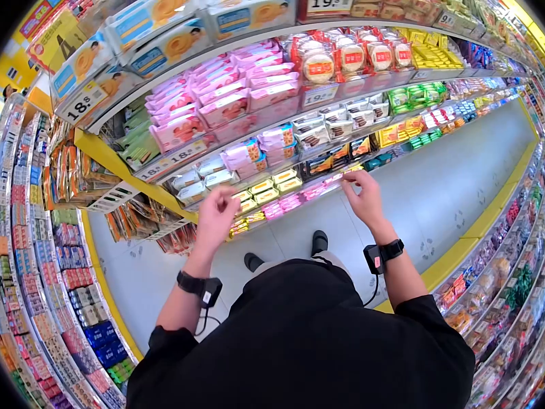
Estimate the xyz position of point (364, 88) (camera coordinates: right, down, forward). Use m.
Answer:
(0.259, -0.334, 0.490)

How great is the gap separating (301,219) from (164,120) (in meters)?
1.351

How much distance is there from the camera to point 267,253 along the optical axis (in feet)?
5.089

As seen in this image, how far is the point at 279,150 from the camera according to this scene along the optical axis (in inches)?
25.04

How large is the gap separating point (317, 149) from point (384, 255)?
0.420 meters

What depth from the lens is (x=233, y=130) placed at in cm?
45.1

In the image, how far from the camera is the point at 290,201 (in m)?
1.152

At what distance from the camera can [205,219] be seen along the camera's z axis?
1.332 feet

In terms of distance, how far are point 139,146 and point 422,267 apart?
86.54 inches

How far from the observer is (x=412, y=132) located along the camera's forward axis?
0.972 metres

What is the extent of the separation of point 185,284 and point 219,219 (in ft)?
0.506

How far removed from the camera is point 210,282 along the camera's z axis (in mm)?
374

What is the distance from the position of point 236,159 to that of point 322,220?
3.795ft

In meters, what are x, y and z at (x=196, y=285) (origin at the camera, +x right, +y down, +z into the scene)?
(-0.156, 0.162, 0.385)

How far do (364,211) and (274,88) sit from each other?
0.320 meters

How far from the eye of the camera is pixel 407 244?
1.661 m

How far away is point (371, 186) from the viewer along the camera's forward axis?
43.0 cm

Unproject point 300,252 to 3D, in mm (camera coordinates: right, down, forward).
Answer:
(212, 369, 1564)
